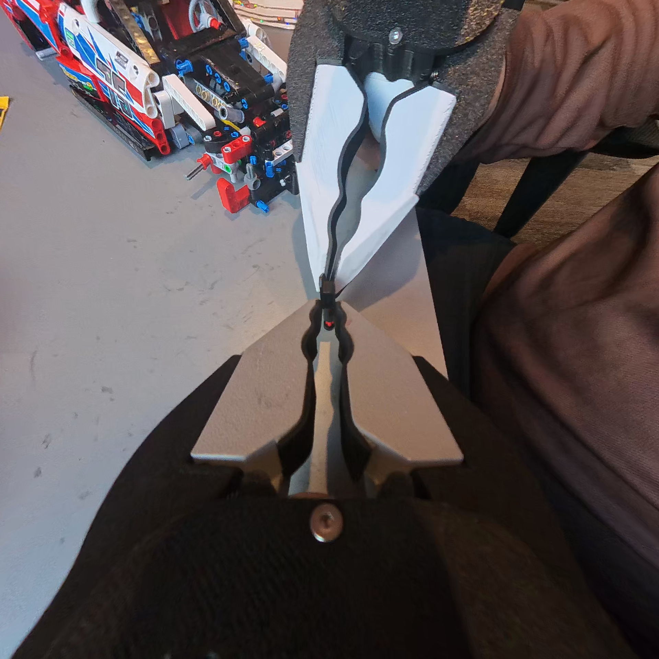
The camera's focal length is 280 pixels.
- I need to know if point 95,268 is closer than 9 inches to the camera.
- Yes.
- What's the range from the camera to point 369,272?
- 7.6 inches.
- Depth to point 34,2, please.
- 7.3 inches.
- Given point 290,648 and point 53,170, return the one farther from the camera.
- Point 53,170.
